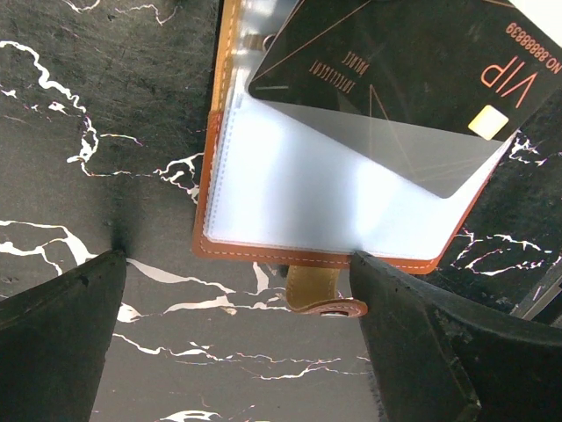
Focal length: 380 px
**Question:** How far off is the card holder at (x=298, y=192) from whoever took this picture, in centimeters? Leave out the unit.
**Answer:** 12.9

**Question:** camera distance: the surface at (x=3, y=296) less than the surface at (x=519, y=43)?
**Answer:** No.

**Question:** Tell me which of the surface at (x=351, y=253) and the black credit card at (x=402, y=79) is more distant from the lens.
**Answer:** surface at (x=351, y=253)

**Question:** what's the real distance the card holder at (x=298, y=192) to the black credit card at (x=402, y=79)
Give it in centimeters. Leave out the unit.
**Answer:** 4.6

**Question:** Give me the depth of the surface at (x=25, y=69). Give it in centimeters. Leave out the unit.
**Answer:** 10.4

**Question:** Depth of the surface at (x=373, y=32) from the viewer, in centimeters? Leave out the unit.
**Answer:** 10.4

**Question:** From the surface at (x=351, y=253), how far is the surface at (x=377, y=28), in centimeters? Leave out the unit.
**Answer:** 7.9

